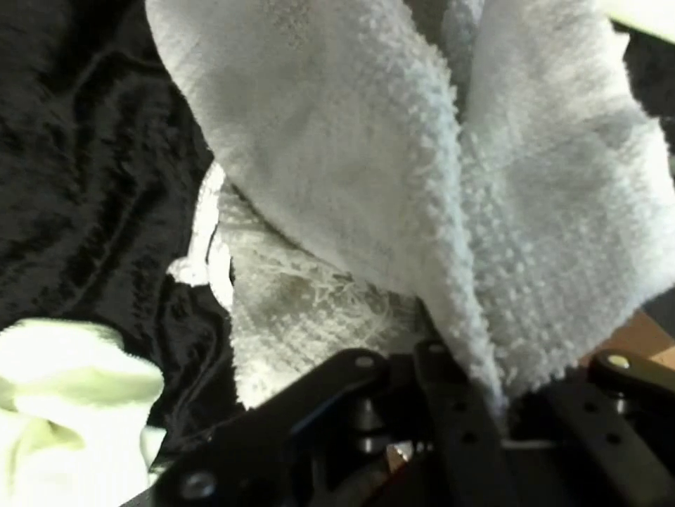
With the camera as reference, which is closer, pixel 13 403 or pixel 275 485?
pixel 275 485

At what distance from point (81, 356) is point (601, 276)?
0.323 m

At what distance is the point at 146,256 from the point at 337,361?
24.3 centimetres

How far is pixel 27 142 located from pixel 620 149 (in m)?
0.276

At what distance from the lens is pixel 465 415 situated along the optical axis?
0.093 metres

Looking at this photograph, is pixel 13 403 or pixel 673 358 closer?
pixel 13 403

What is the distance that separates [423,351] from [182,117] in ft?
0.699

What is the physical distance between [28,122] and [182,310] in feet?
0.484

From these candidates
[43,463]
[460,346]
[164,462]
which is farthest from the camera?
[164,462]

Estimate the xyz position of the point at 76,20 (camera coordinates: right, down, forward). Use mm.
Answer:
(-120, -108, 245)

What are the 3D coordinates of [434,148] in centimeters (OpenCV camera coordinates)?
(2.3, -2.5, 12.2)

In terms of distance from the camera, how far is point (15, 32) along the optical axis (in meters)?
0.243

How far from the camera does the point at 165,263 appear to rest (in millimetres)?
334

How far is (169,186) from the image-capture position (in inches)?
11.99

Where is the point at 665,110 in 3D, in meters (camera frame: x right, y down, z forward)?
(0.235, -0.102, 0.360)

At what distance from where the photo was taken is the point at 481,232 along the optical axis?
4.84 inches

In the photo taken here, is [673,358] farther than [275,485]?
Yes

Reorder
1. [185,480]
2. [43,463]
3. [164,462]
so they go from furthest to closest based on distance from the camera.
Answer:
[164,462], [43,463], [185,480]

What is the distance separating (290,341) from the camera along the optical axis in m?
0.153

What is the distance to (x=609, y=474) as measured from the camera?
0.248 ft

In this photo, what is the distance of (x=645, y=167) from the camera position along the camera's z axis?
0.399ft

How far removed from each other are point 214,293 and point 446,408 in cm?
27.7

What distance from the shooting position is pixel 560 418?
0.308ft
